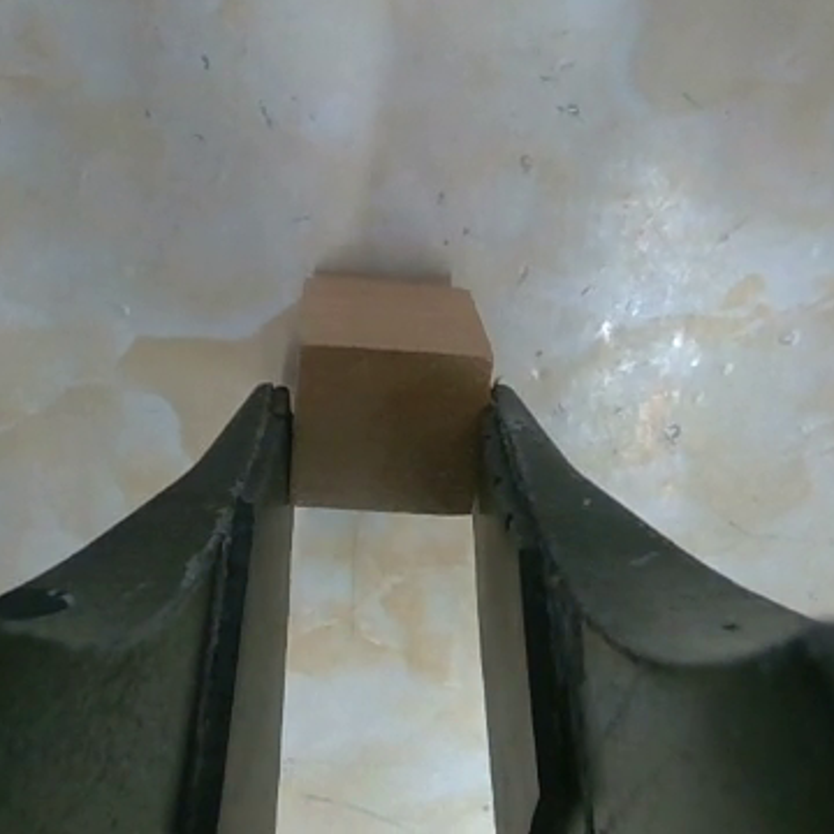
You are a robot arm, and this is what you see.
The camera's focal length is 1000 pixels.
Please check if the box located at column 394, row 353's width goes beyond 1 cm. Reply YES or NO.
YES
